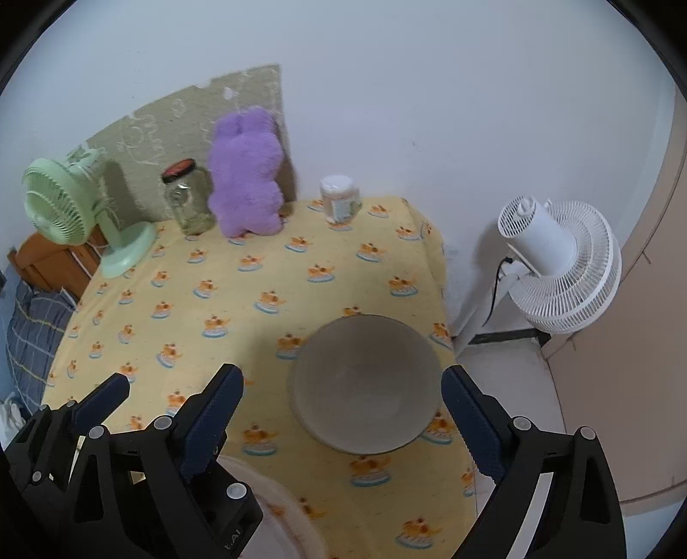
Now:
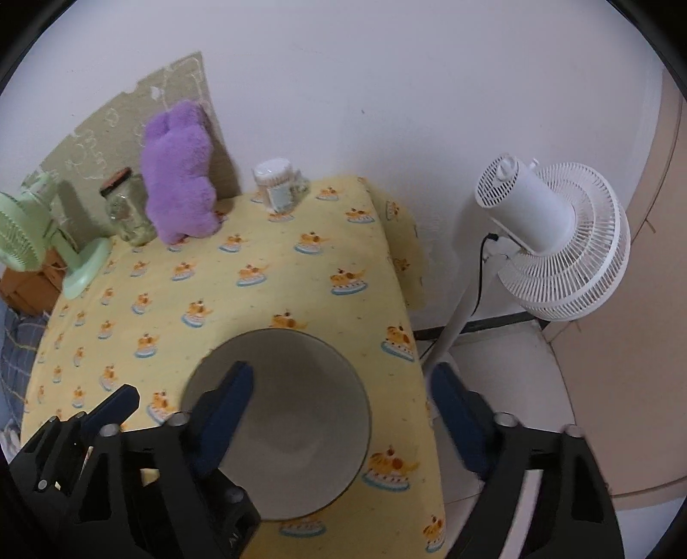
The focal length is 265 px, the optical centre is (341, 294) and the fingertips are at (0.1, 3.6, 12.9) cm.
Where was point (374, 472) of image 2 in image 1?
[427, 429]
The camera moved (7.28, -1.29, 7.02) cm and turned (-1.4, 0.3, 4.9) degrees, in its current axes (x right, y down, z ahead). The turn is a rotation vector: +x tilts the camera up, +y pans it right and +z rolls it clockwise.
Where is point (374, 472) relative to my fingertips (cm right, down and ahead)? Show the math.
In image 1: (427, 429)
Lens distortion: too large to triangulate
Depth by eye ≈ 17.0 cm
Right of the camera ≈ 2.5 cm
Down from the camera ≈ 13.7 cm
Offset = (right, down, depth) - fingertips = (2.5, 13.7, 17.0) - (0.1, 3.6, 12.9) = (2.4, 10.1, 4.1) cm
If I closed now, would that point be between the fingertips? no
